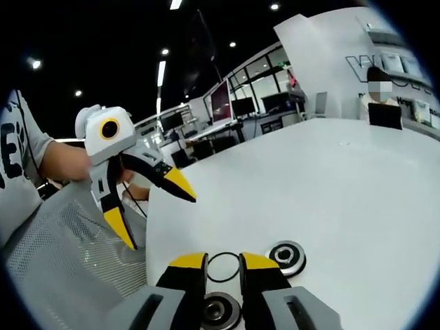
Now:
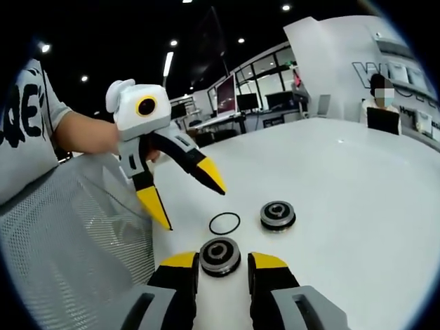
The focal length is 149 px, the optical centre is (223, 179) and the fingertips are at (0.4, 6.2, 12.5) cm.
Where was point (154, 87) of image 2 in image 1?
[114, 109]
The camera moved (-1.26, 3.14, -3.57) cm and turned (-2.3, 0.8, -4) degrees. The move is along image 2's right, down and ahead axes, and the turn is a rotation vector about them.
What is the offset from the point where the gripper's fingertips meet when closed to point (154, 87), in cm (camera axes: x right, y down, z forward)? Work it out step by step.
Match in image 1: (114, 109)
Lens distortion: too large to triangulate
Estimated depth ≈ 14.3 cm
Right of the camera ≈ -8.6 cm
Down from the camera ≈ -11.3 cm
From the fingertips = (right, down, depth) - fingertips = (-8.6, -11.3, 14.3) - (0.4, 6.2, 12.5) = (-9.0, -17.5, 1.8) cm
Would the fingertips close on that exact spot? no
